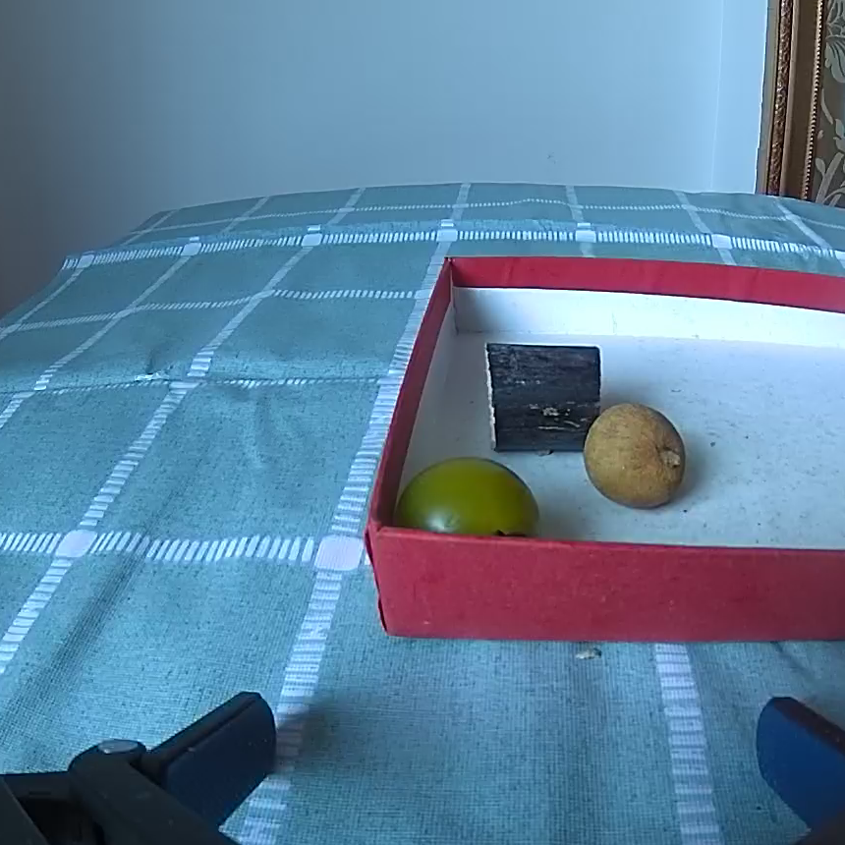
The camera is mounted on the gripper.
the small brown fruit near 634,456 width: 2.9 centimetres
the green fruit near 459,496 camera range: 16.8 centimetres
